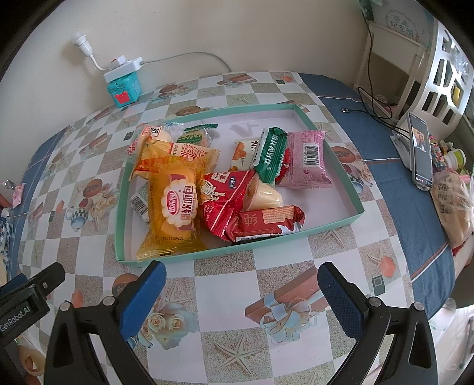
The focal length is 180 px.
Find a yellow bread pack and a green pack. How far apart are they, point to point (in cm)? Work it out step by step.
Yellow bread pack: at (175, 213), depth ≈ 15.2 cm
Green pack: at (271, 154), depth ≈ 15.3 cm
Gap across the image ≈ 9.9 cm
Depth gap = 15.3 − 15.2 = 0.1 cm
Distance = √(gap across the image² + depth gap²) = √(9.9² + 0.1²) = 9.9 cm
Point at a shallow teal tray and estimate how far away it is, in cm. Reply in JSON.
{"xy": [326, 201], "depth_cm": 22.0}
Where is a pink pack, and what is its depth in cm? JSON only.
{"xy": [307, 158], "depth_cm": 20.2}
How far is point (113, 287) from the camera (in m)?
0.17
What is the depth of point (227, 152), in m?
0.26
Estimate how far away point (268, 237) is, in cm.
16.7
